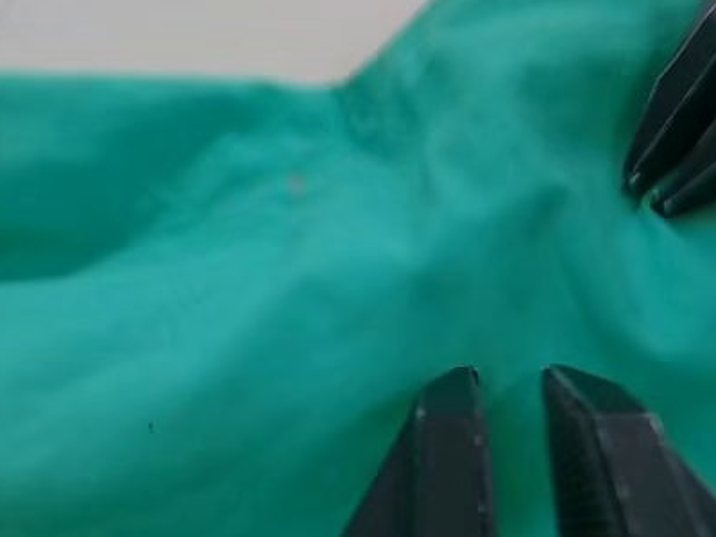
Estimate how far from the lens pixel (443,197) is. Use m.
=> 0.112
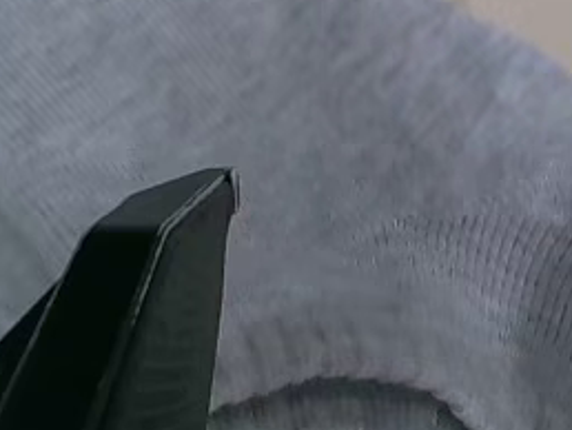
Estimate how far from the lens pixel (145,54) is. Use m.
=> 0.156
